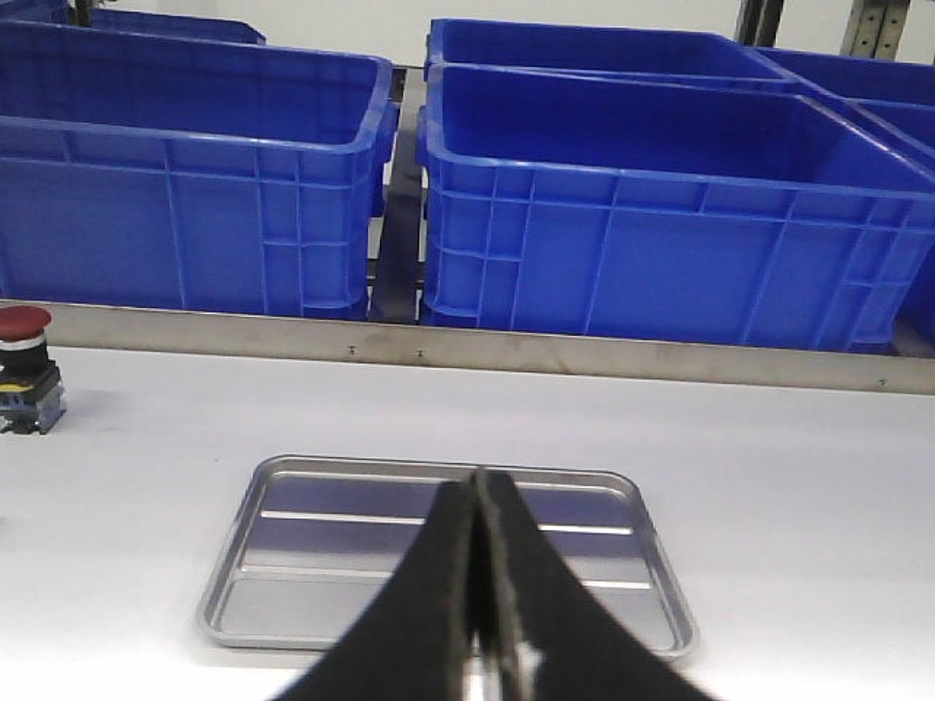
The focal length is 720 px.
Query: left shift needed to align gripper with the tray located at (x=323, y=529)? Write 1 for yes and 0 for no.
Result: 1
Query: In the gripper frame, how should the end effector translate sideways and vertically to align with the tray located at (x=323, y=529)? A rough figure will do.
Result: Left by 8 centimeters, down by 17 centimeters.
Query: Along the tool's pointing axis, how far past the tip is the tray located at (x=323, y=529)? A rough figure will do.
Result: 24 centimeters.
